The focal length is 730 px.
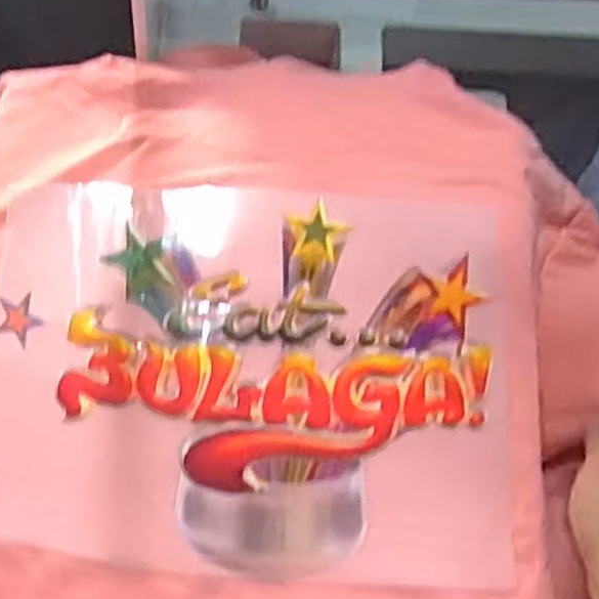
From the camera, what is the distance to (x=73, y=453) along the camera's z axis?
1.517ft

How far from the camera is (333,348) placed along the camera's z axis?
20.61 inches

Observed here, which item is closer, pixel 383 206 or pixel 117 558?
pixel 117 558

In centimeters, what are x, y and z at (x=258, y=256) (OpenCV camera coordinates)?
(-3.3, -2.8, 53.9)

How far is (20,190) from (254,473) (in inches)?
10.78

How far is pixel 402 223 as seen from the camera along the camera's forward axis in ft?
1.856

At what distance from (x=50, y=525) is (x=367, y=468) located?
0.703 feet

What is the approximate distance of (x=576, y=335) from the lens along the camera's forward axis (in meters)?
0.601

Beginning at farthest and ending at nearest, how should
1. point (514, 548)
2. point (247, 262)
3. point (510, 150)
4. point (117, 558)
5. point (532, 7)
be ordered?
point (532, 7), point (510, 150), point (247, 262), point (514, 548), point (117, 558)

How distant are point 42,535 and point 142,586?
7.4 cm

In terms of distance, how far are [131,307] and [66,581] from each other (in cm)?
19.5

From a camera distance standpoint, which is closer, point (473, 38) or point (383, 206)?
point (383, 206)

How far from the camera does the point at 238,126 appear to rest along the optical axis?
568 millimetres

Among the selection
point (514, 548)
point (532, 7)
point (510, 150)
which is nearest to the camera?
point (514, 548)

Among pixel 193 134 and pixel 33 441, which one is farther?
pixel 193 134

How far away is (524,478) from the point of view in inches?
19.99

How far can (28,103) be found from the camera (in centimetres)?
55.7

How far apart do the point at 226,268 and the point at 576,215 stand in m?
0.295

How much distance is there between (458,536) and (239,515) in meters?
0.143

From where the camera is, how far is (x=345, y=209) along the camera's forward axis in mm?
564

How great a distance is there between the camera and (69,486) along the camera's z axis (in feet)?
1.484

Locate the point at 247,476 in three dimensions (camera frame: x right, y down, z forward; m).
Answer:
(-0.035, 0.118, 0.474)

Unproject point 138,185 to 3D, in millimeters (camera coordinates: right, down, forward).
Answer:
(-121, -82, 545)
